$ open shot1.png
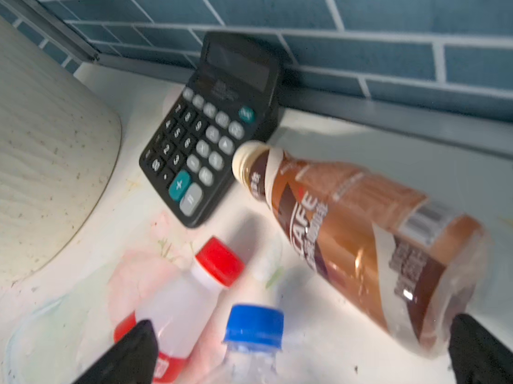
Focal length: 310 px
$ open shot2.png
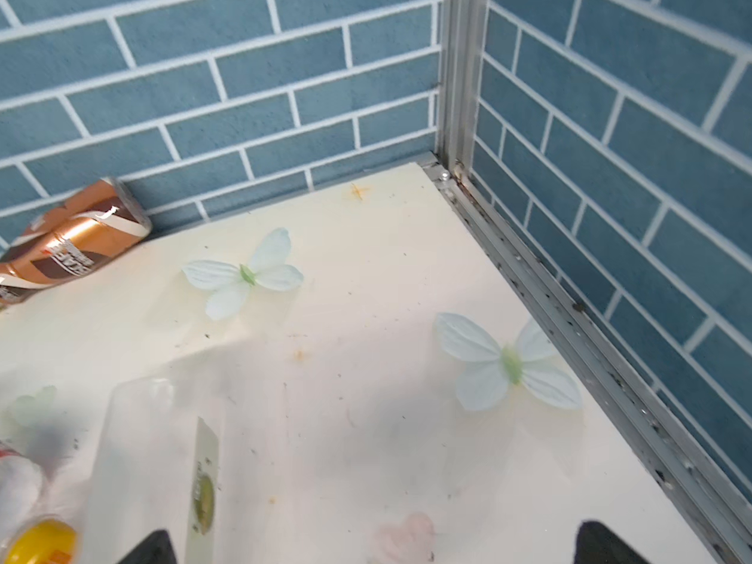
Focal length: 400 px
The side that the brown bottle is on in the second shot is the left.
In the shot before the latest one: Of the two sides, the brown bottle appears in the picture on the right.
